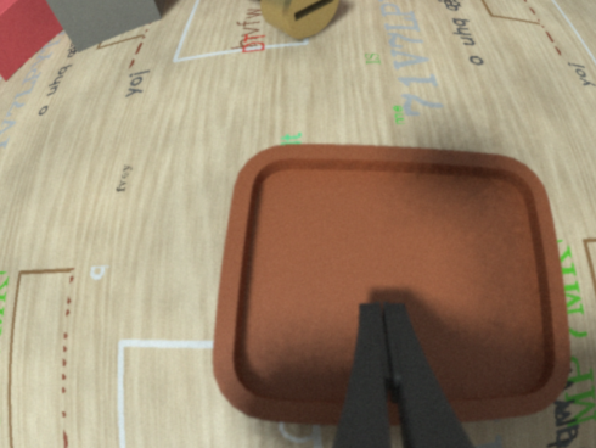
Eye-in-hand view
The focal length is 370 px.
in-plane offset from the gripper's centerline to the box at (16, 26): left by 25 centimeters and up by 15 centimeters
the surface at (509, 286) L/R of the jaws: right
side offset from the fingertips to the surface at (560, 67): right by 11 centimeters
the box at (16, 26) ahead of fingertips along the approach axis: 11 centimeters
